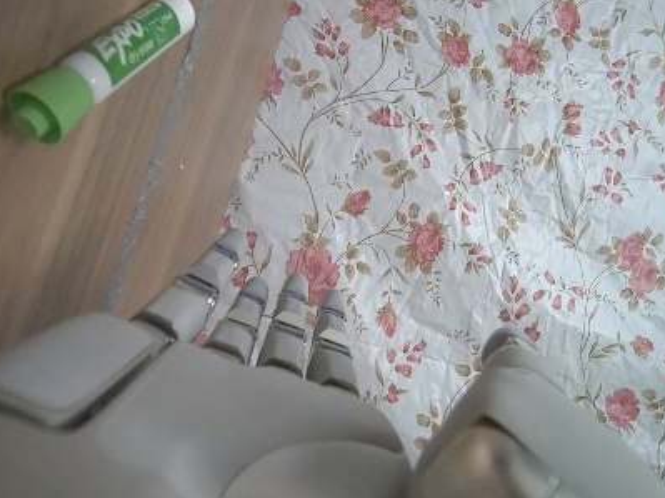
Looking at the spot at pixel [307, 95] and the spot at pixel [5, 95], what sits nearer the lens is the spot at pixel [5, 95].
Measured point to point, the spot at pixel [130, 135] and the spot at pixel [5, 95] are 0.09 m apart.
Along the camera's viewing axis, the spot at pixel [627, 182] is 0.64 m out.
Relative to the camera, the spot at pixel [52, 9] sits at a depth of 0.14 m.
